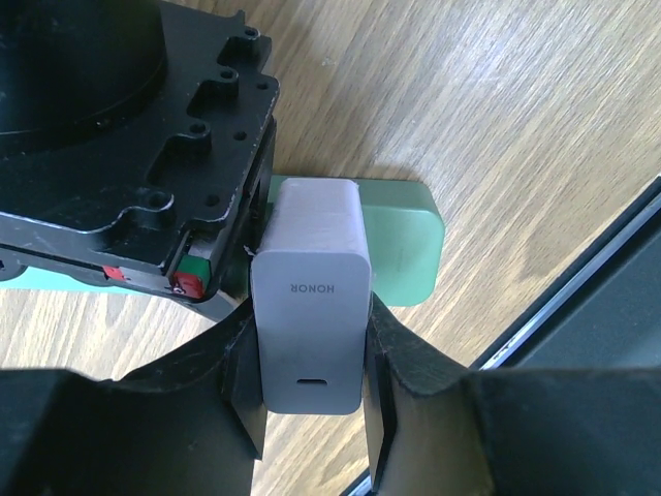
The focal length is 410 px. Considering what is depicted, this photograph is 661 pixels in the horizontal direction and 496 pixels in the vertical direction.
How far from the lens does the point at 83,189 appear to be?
7.9 centimetres

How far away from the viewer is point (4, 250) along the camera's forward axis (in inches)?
3.55

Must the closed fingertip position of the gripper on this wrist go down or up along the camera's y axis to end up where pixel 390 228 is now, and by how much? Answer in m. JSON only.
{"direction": "up", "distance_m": 0.026}

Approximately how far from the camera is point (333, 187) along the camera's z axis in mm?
141

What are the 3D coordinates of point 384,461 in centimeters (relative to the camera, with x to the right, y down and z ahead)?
(1.0, 4.0, 7.8)

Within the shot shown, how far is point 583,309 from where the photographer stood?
0.203 m

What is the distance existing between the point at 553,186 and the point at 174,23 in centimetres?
15.8

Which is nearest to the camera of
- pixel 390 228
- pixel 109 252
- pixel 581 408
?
pixel 581 408

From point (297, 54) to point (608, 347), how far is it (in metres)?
0.212

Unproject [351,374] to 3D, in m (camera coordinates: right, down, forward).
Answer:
(0.005, 0.035, 0.116)

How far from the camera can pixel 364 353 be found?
0.113 m

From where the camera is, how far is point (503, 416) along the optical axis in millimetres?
33

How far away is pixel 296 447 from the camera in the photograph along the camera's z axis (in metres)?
0.252

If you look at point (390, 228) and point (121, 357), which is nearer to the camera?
point (390, 228)

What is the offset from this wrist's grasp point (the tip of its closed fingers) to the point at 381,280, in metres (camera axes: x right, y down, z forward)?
(0.025, -0.005, 0.015)

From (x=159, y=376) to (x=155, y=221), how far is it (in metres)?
0.031

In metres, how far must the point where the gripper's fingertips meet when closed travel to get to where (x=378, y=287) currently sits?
0.029

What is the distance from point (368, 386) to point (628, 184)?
15.1 centimetres

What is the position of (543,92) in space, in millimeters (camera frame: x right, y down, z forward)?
(83, -64, 159)

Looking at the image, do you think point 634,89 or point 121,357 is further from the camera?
point 121,357

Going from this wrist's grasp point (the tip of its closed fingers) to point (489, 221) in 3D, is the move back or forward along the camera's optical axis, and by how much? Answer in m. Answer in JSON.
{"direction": "forward", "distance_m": 0.034}

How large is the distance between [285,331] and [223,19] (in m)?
0.086

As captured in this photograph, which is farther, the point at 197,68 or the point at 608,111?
the point at 608,111

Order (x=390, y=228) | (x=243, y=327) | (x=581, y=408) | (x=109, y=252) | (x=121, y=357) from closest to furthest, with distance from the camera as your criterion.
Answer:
(x=581, y=408)
(x=109, y=252)
(x=243, y=327)
(x=390, y=228)
(x=121, y=357)

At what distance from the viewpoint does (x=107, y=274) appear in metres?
0.091

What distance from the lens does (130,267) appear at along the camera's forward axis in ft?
0.276

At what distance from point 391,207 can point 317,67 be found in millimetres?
61
